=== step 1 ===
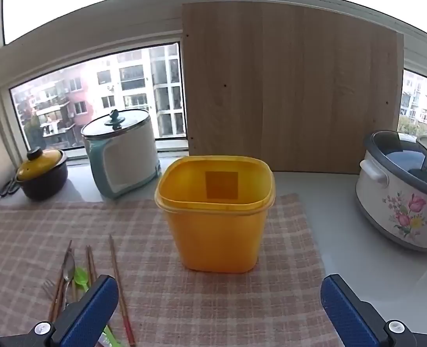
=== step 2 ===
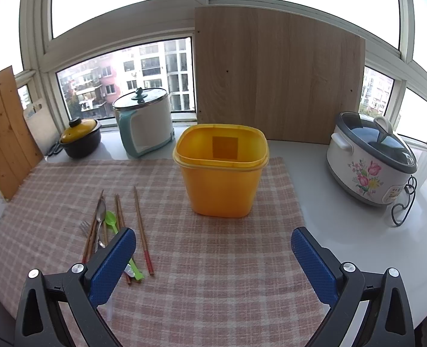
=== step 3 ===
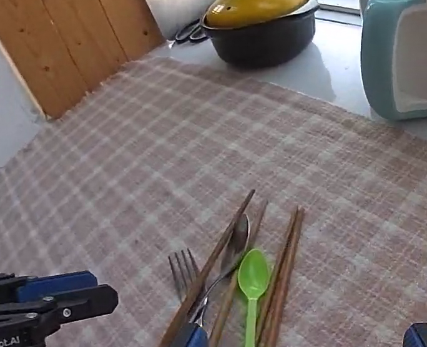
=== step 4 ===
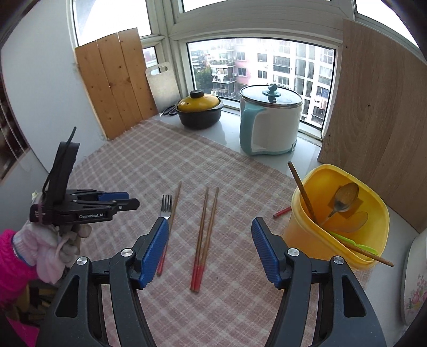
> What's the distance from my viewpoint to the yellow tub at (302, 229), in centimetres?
From where the picture was taken, the yellow tub at (302, 229) is about 15.4 centimeters away.
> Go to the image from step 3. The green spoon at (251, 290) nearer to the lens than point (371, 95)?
yes
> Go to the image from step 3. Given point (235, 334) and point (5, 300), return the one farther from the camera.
Of the pair point (235, 334) and point (5, 300), the one farther out is point (235, 334).
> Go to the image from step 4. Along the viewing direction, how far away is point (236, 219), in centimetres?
The z-distance from the camera to point (236, 219) is 30.7 centimeters.
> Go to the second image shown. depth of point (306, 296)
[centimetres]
Point (306, 296) appears at a camera distance of 21.7 centimeters.
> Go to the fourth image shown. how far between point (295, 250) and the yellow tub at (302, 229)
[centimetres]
The 3D distance between point (295, 250) and the yellow tub at (302, 229) comes to 9.8 centimeters.
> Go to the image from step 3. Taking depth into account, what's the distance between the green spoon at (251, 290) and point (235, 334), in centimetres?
In the real scene, the green spoon at (251, 290) and point (235, 334) are separated by 3.6 centimeters, point to point.
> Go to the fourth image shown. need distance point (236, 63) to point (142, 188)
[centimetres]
Point (142, 188) lies at a distance from point (236, 63) of about 56.1 centimeters.
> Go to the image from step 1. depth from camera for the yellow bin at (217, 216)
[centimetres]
The distance between the lens and the yellow bin at (217, 216) is 26.3 centimeters.
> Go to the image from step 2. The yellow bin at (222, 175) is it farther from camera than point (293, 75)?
no
